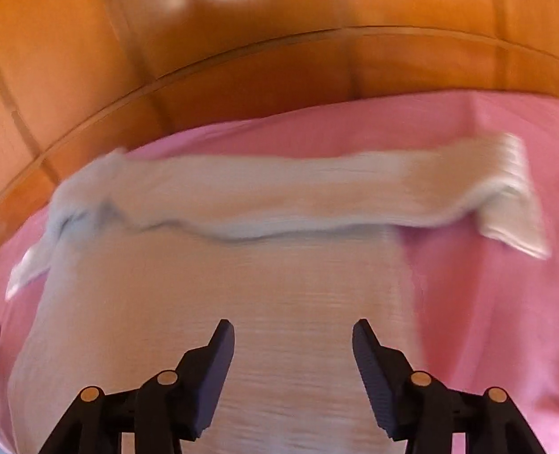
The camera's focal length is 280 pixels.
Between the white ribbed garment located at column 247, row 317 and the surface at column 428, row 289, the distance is 5.8 in.
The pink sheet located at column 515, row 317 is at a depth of 6.2 in.
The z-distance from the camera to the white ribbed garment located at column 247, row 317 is 8.0 in.
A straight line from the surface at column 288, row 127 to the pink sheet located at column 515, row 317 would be 15.1 in long.
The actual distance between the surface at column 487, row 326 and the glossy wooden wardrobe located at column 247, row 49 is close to 21.1 in.
